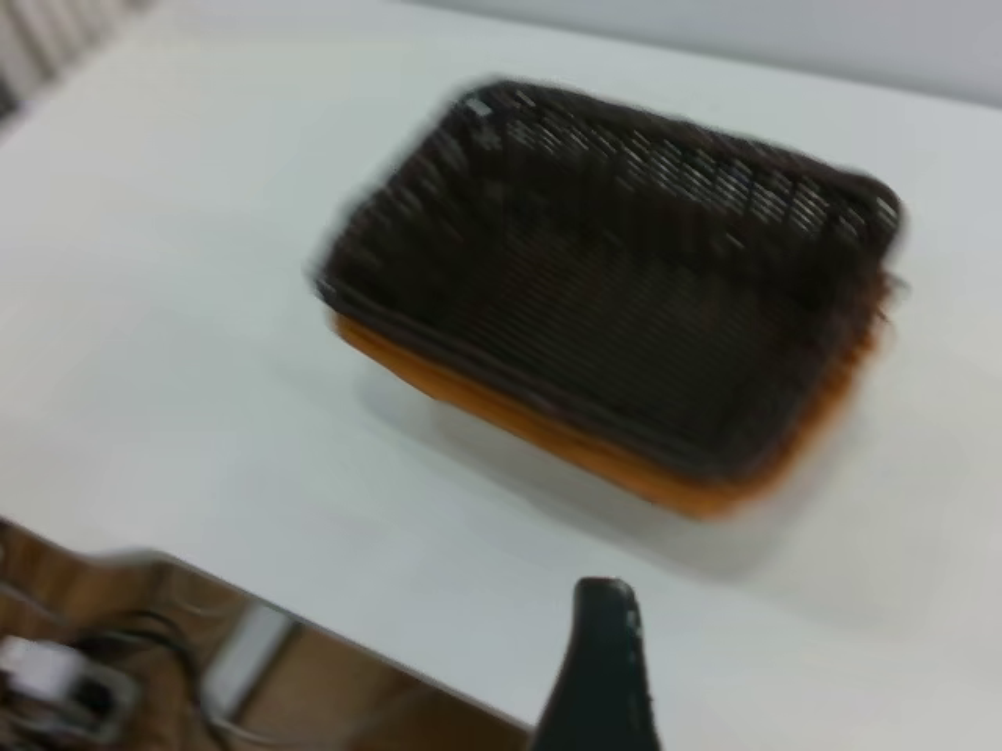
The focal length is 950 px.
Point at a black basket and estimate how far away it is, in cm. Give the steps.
Location: (659, 280)
Edges: (401, 166), (842, 354)
Size in pixels = √((842 - 401)² + (354 - 166)²) = 479 px
True size ≈ 30.3 cm
Distance = focal length × true size / size in pixels = 950 × 30.3 / 479 = 60.1 cm
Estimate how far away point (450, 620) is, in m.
0.561
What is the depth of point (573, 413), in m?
0.513
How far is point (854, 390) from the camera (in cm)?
60.3
